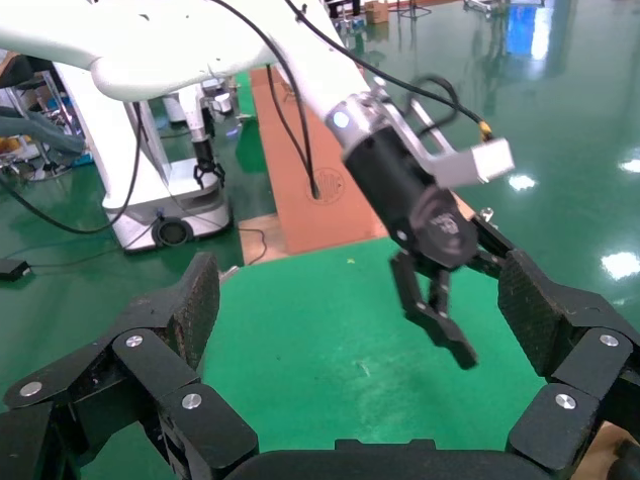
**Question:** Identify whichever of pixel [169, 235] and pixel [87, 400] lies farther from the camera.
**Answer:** Pixel [169, 235]

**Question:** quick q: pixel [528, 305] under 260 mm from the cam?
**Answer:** Yep

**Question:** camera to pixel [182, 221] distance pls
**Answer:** About 1885 mm

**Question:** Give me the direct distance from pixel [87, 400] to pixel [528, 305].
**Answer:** About 115 mm

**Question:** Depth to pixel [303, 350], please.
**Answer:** About 644 mm

